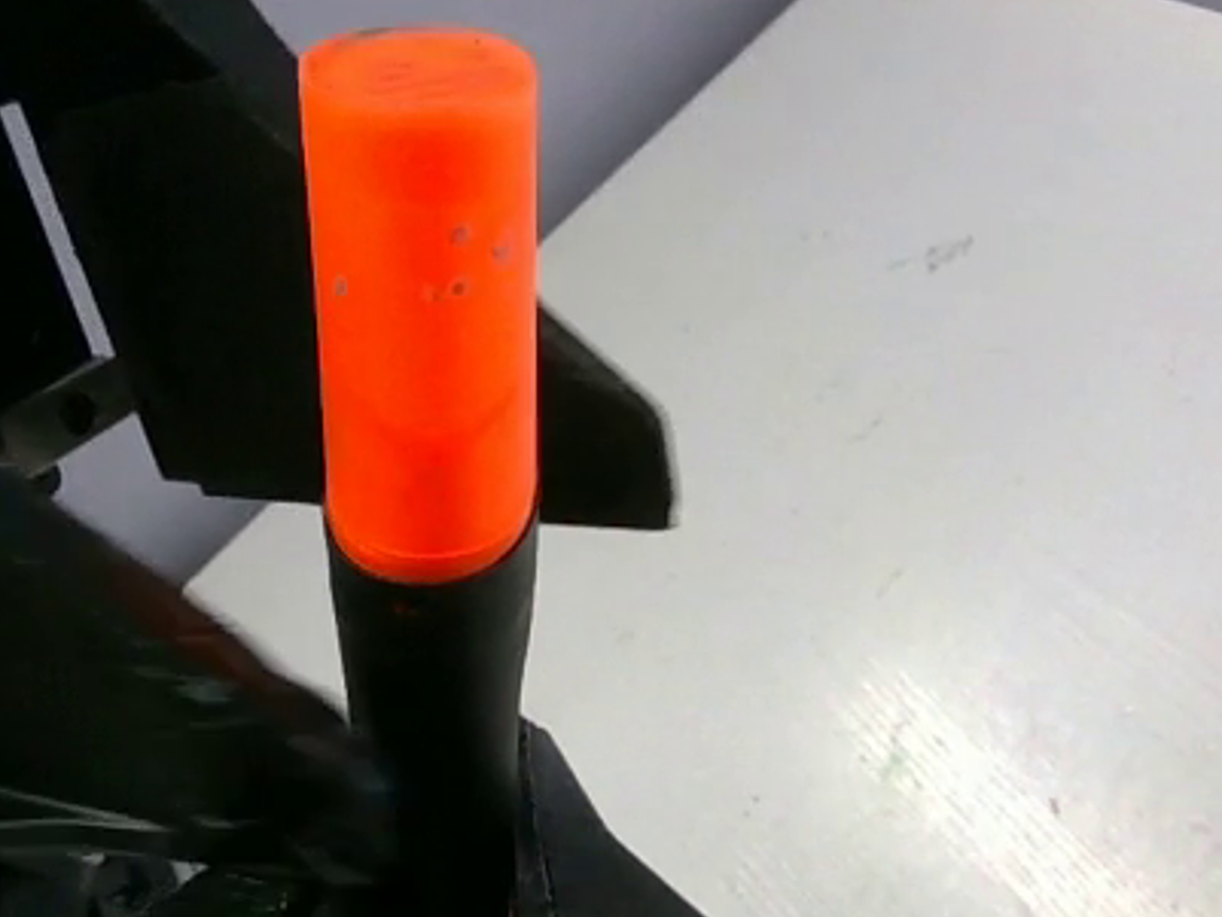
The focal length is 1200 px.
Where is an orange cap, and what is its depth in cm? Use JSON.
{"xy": [419, 117], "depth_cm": 6.9}
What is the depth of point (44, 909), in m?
0.560
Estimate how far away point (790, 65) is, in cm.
73.9
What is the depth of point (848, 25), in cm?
72.8
